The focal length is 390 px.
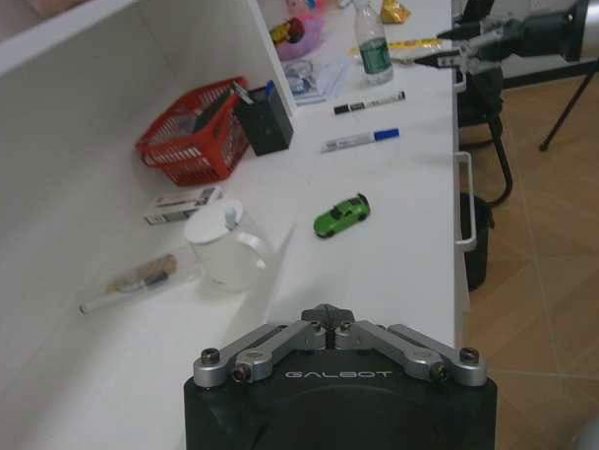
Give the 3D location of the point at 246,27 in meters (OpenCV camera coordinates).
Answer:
(-0.104, -0.390, 0.762)

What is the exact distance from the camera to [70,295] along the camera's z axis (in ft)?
2.05

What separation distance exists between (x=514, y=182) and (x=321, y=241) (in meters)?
1.30

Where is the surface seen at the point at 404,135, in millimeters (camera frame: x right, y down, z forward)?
(180, -153, 656)

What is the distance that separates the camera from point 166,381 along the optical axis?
1.479 feet

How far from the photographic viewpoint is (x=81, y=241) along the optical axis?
64.9 centimetres

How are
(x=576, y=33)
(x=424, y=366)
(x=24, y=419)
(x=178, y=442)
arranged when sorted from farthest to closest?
(x=24, y=419) > (x=576, y=33) > (x=178, y=442) > (x=424, y=366)

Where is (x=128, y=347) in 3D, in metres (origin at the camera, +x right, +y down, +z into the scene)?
(-0.228, 0.162, 0.515)

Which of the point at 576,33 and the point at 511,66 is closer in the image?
the point at 576,33

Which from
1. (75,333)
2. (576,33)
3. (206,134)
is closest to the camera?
(576,33)

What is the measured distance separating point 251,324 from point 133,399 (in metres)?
0.16

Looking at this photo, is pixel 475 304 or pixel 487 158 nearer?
pixel 475 304

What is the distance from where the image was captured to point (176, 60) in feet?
2.80

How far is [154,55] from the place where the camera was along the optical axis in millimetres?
831

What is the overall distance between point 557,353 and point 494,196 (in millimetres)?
666

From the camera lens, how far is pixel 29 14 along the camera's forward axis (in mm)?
592

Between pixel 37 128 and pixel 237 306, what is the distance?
0.42 meters

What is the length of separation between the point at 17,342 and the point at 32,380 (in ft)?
0.20

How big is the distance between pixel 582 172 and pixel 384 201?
1.33m

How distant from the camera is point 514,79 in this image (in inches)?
80.25

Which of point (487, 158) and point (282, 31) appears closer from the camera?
point (282, 31)

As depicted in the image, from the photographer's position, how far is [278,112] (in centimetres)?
74.2

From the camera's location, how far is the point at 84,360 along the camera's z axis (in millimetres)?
526
